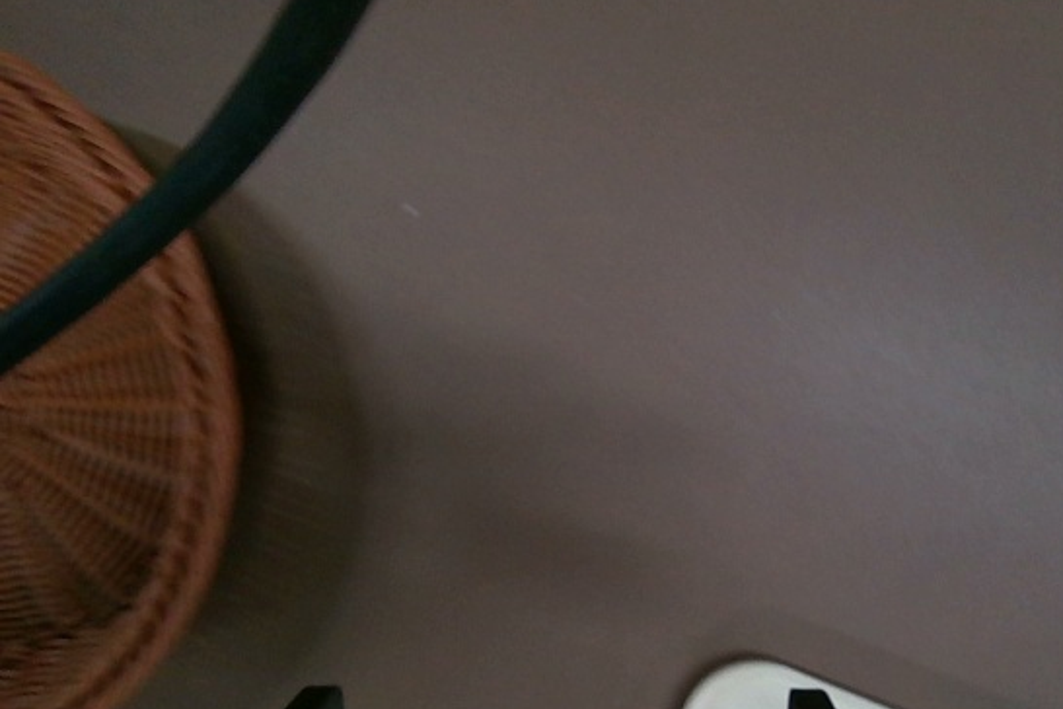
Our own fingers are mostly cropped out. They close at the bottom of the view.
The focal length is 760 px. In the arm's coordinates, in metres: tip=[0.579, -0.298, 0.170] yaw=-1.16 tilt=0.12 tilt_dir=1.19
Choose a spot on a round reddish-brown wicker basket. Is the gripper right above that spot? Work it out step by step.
Round reddish-brown wicker basket: at (119, 415)
Where the gripper would land: (631, 545)
Offset right in the image ≈ -0.218 m
Offset up in the image ≈ 0.059 m
Image right, in the arm's axes = (cos(yaw), sin(yaw)) = (cos(-1.16), sin(-1.16)) = (0.399, -0.917)
Image up, in the arm's axes = (-sin(yaw), cos(yaw)) = (0.917, 0.399)
Move = offset right · image right + offset up · image up = -0.218 · (0.399, -0.917) + 0.059 · (0.917, 0.399) = (-0.033, 0.223) m
New position = tip + move = (0.579, -0.298) + (-0.033, 0.223) = (0.546, -0.075) m
Distance to move = √((-0.033)² + 0.223²) = 0.225 m
Lined up (within 0.02 m)? 0.225 ≥ 0.02, so no
